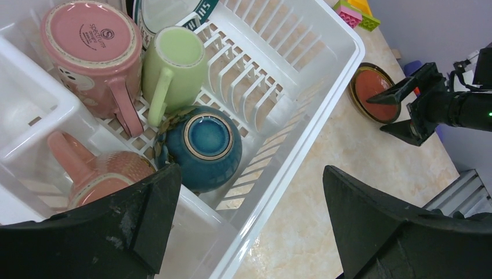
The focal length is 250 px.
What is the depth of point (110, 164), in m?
0.208
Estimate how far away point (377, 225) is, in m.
0.085
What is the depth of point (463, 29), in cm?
58.6
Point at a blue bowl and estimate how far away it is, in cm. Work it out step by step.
Location: (199, 143)
Opposite edges: (163, 121), (235, 170)
Apparent span = √((235 - 163)² + (170 - 121)²) = 87 px
Real span ≈ 11.0 cm
Depth = focal length · real span / apparent span = 250 · 11.0 / 87 = 31.6 cm
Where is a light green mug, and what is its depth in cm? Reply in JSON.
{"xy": [174, 60], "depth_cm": 27.9}
